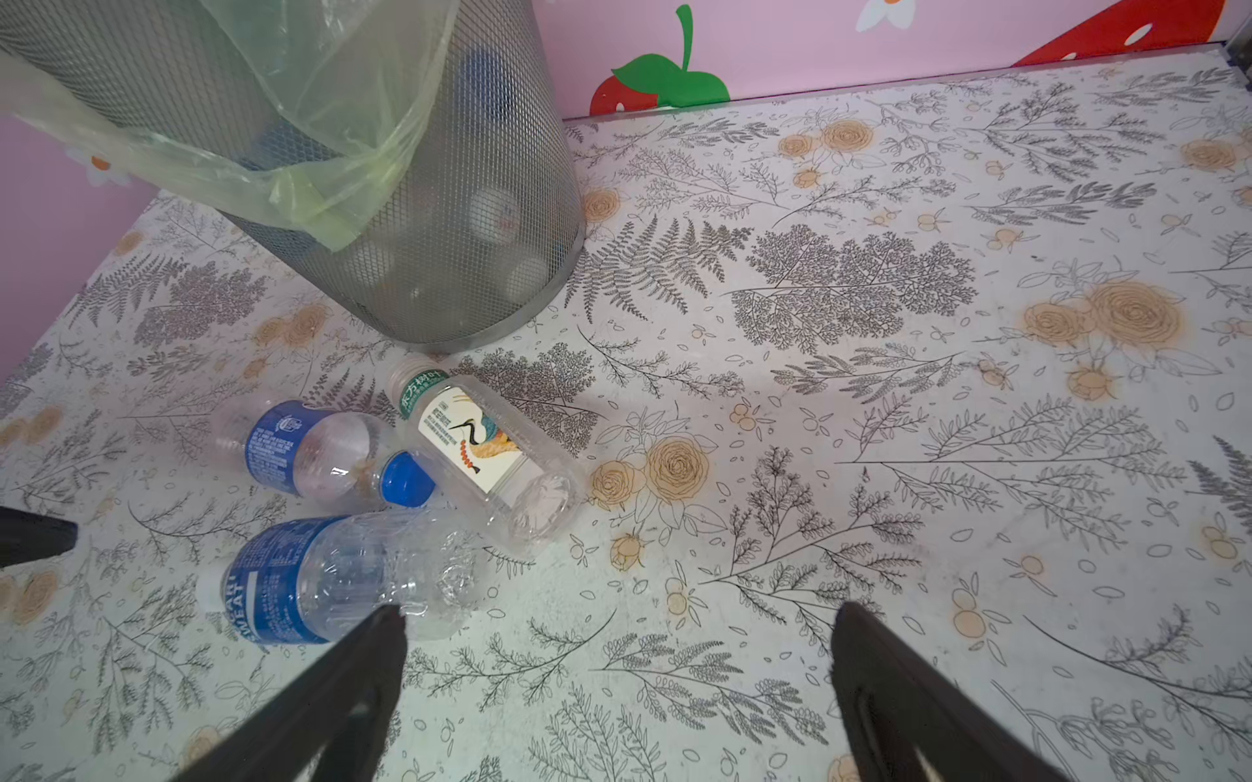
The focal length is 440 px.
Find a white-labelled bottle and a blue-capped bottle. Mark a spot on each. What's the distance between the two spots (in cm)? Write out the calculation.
White-labelled bottle: pixel (493, 460), depth ~ 22.5 cm
Blue-capped bottle: pixel (332, 457), depth ~ 27.1 cm
Gap across the image ~ 11.2 cm
Depth gap = 27.1 - 22.5 = 4.6 cm
Straight-line distance = sqrt(gap across the image**2 + depth gap**2) = sqrt(11.2**2 + 4.6**2) = 12.1 cm
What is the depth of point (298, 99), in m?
0.161
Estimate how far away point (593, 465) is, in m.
0.285
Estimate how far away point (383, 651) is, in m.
0.087
